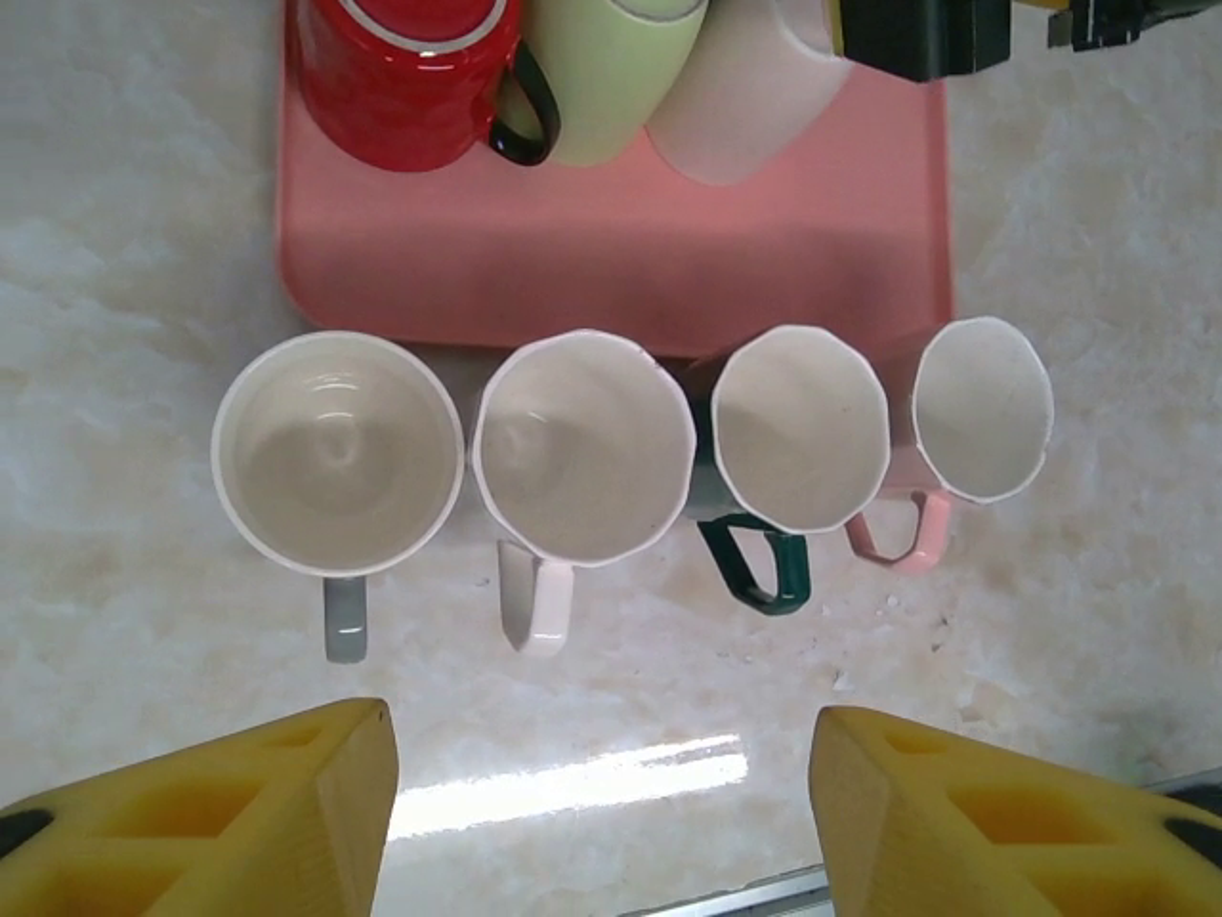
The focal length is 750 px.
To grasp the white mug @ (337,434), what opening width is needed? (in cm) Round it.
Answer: about 8 cm
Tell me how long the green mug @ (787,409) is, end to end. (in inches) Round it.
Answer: about 5 in
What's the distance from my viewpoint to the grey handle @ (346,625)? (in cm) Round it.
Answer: about 26 cm
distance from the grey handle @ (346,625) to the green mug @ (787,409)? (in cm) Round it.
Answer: about 20 cm
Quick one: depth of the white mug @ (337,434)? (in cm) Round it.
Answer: about 34 cm
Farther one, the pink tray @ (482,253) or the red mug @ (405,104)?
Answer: the pink tray
